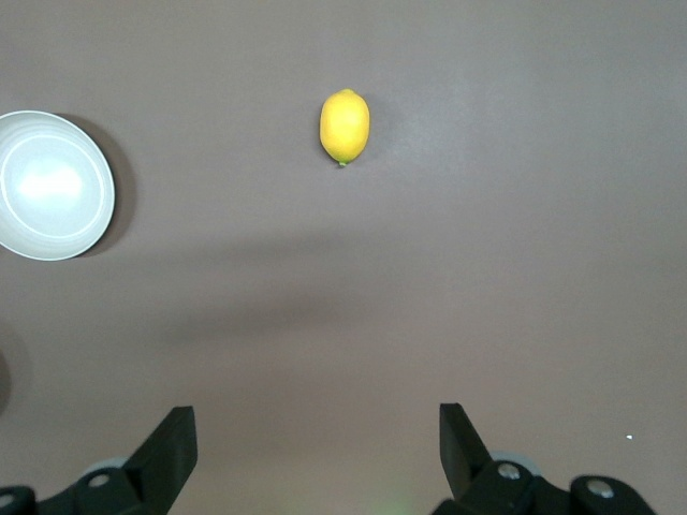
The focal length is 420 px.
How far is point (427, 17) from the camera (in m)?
0.535
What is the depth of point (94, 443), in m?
0.653
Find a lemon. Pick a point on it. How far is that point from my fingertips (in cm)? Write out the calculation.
Where the fingertips would meet: pixel (318, 410), depth ≈ 16.4 cm
Lemon: pixel (345, 120), depth ≈ 49.9 cm
Forward = object depth − fingertip depth = 49.9 − 16.4 = 33.5 cm
Right of the fingertips ≈ 1.0 cm
Down from the fingertips ≈ -22.6 cm
Distance = √(forward² + right² + down²) = √(33.5² + 1.0² + (-22.6)²) = 40.4 cm
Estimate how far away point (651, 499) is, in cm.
66.0
